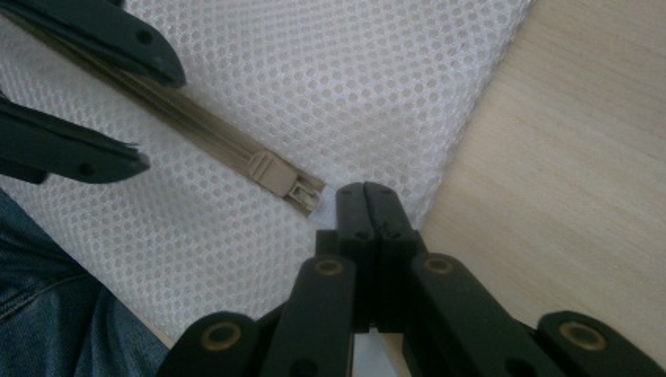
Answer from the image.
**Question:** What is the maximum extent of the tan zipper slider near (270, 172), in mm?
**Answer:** 27

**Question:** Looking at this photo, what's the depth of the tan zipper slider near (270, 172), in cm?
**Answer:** 11.2

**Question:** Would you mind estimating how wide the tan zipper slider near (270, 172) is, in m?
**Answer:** 0.011

